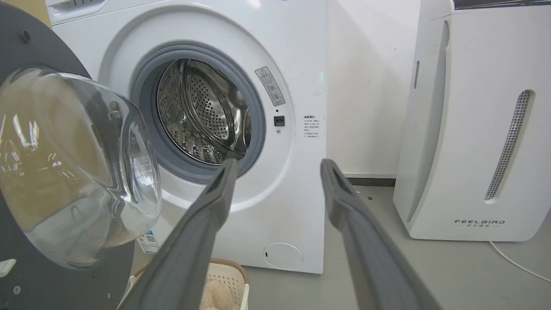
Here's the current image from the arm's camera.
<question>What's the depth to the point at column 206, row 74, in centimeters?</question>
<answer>~80.8 centimeters</answer>
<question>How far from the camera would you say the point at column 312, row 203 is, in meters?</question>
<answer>~0.502 meters</answer>
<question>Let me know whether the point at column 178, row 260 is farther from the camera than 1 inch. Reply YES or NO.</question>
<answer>YES</answer>
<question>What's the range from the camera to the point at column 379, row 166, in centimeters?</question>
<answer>~96.0 centimeters</answer>
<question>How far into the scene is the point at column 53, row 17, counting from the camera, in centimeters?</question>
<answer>~44.2 centimeters</answer>
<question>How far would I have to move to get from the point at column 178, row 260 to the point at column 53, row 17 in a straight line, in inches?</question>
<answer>~27.2 inches</answer>
